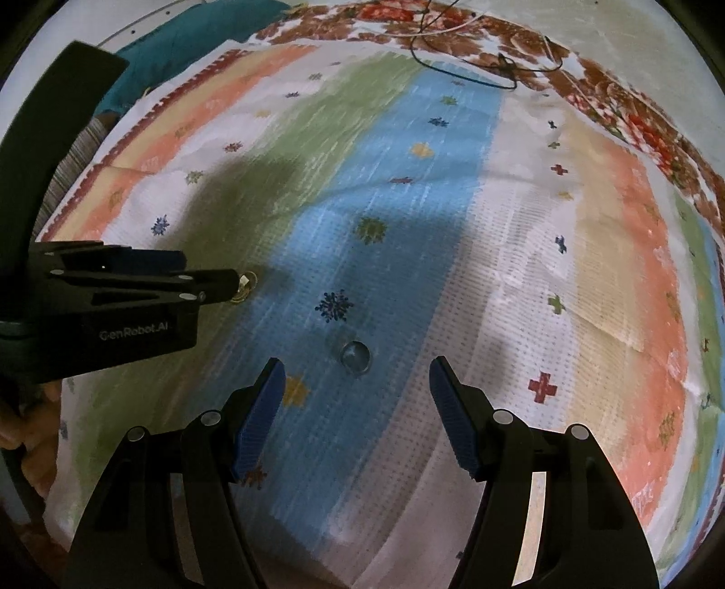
The scene depth at pixel [330, 95] is 11 in.
The scene depth at pixel [553, 127] is 10 in.
The scene depth at pixel [517, 326] is 6 in.
The scene depth at pixel [526, 356] is 6 in.
